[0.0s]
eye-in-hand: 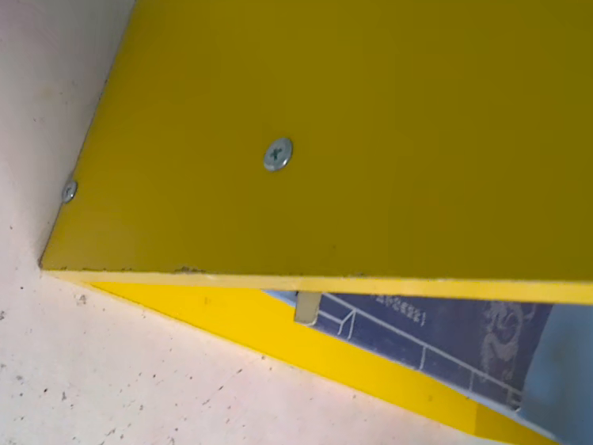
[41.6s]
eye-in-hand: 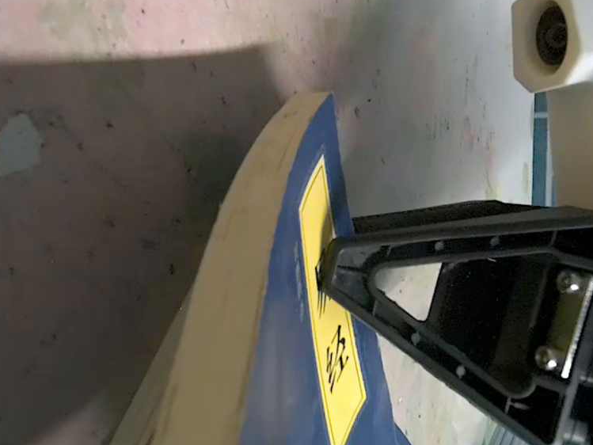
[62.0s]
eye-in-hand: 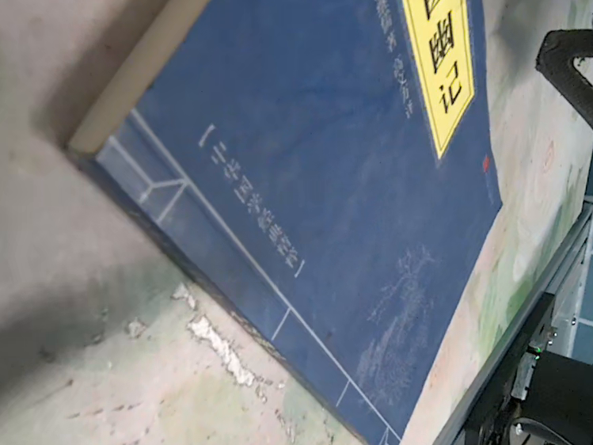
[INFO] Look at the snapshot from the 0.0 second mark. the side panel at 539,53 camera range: 123 millimeters
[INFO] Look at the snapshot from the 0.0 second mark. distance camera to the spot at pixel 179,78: 225 millimeters
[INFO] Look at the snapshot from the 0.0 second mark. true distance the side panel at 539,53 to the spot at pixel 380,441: 395 millimeters
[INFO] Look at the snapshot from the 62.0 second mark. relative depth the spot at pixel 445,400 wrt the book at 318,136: 166 millimeters
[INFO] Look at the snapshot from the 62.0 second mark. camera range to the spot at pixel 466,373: 324 millimeters
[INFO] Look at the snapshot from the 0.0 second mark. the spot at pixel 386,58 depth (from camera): 152 millimeters
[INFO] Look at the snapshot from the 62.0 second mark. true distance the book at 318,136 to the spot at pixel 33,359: 75 millimeters
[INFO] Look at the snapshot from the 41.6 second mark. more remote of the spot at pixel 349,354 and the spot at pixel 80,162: the spot at pixel 349,354
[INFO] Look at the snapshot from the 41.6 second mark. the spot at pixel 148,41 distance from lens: 131 millimeters
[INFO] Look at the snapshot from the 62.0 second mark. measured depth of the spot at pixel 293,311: 135 millimeters
